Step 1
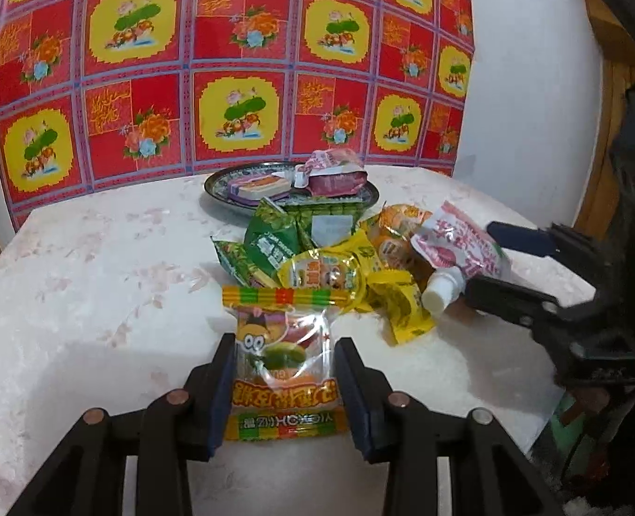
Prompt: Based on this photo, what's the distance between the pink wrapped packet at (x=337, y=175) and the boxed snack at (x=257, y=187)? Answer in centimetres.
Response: 8.1 cm

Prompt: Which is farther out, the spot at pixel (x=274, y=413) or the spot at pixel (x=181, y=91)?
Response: the spot at pixel (x=181, y=91)

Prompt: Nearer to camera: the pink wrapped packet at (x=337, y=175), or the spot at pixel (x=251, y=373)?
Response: the spot at pixel (x=251, y=373)

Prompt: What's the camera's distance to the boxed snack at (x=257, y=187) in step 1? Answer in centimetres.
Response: 26.0 cm

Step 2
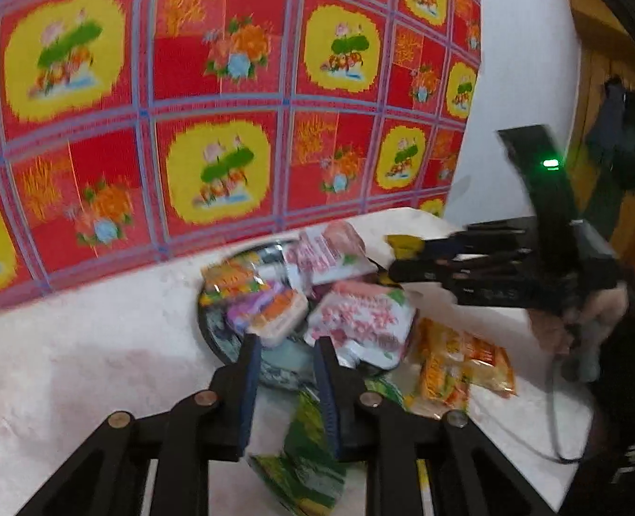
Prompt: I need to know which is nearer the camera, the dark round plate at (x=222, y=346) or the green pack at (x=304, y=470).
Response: the green pack

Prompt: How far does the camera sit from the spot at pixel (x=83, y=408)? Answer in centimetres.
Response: 12.6 cm

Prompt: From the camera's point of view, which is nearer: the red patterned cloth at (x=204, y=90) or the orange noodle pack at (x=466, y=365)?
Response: the orange noodle pack

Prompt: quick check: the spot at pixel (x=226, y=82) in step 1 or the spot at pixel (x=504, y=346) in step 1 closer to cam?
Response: the spot at pixel (x=504, y=346) in step 1

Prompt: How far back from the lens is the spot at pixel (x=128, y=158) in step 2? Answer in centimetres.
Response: 20.9 cm

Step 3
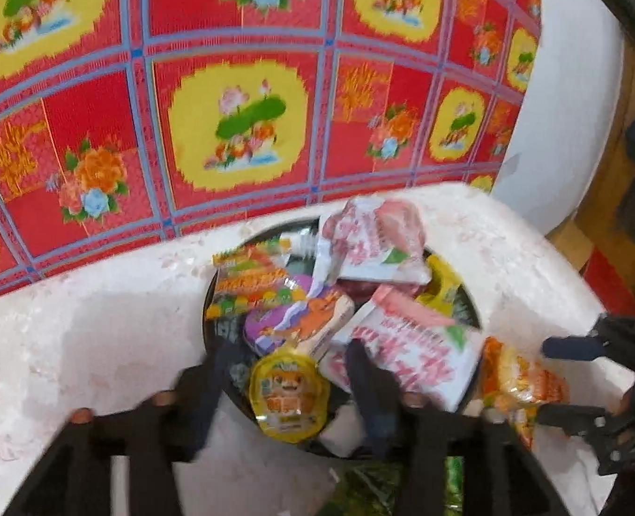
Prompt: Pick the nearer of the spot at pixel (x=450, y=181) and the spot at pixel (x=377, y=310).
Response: the spot at pixel (x=377, y=310)

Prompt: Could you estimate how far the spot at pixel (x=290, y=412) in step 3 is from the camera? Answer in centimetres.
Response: 10.9 cm

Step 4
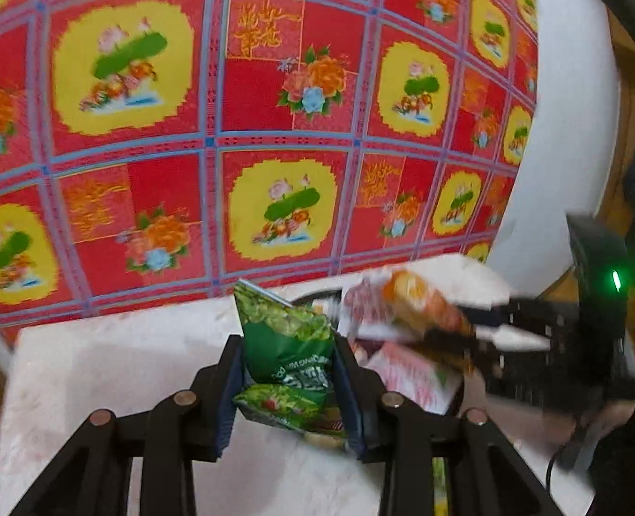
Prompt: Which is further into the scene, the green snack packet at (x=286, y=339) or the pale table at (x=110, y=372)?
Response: the pale table

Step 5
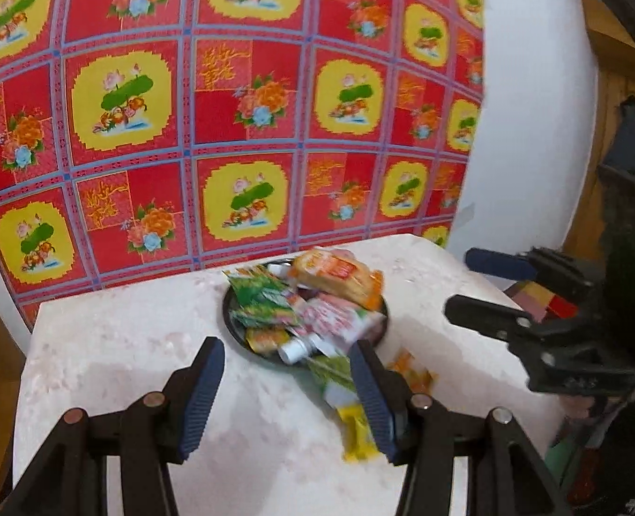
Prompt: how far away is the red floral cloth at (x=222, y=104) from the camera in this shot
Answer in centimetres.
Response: 28.3 cm

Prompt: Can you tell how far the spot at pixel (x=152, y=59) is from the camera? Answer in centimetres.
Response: 21.1 cm

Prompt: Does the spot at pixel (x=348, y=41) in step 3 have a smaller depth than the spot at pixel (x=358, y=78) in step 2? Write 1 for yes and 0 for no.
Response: 1

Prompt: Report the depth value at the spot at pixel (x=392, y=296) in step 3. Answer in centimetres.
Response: 15.4 cm

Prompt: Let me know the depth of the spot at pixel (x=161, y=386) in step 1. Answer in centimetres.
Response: 10.1 cm

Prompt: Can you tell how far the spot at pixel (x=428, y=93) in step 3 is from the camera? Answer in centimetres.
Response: 27.2 cm

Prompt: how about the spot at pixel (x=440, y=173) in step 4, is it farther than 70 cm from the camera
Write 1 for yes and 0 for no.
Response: 0

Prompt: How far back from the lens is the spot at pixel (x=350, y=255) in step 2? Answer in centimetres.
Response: 24.7 cm

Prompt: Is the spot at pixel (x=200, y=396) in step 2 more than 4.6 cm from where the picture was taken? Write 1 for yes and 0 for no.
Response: 1

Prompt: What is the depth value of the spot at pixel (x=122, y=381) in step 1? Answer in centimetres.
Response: 9.8 cm

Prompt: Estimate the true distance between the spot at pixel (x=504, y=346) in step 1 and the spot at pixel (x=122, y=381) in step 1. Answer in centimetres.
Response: 21.1 cm

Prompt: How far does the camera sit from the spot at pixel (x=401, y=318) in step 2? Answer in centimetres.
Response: 18.2 cm

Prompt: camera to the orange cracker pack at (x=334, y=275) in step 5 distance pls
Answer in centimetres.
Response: 28.2 cm

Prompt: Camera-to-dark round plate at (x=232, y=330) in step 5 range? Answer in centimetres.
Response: 25.2 cm

